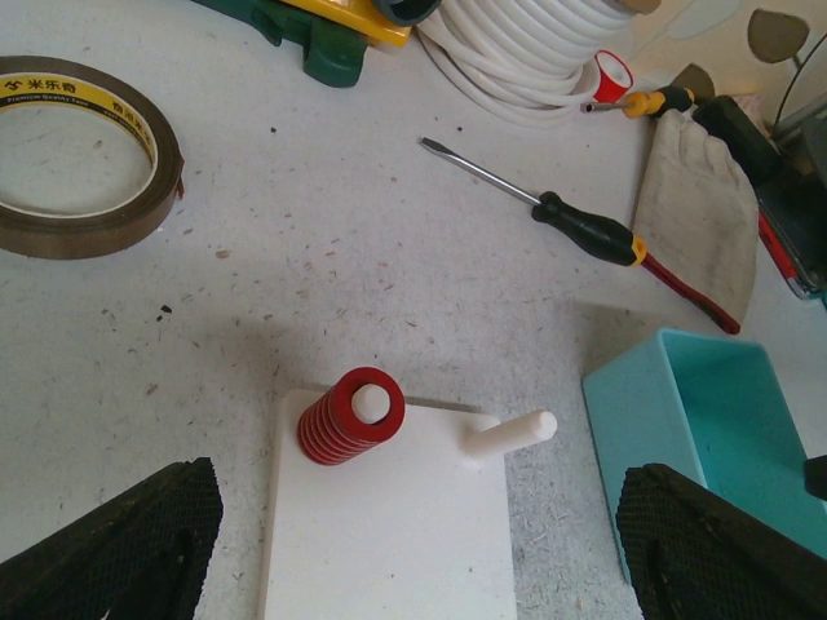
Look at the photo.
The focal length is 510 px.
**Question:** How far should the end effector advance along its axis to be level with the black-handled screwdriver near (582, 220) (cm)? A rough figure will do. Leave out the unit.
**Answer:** 31

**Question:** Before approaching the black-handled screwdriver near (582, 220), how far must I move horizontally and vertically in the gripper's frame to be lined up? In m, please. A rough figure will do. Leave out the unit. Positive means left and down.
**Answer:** -0.12, +0.03

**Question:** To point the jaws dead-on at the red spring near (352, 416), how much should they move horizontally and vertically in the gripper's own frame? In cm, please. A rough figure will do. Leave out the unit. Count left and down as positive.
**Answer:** +3, +4

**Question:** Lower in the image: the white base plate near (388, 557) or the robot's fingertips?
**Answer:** the white base plate near (388, 557)

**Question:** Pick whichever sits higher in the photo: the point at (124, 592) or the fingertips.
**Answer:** the fingertips

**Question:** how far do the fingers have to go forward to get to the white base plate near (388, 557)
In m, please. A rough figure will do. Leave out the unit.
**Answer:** 0.08

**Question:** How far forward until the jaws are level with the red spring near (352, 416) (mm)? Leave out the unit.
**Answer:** 78

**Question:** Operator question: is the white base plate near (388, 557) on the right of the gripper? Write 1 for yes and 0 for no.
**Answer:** 0

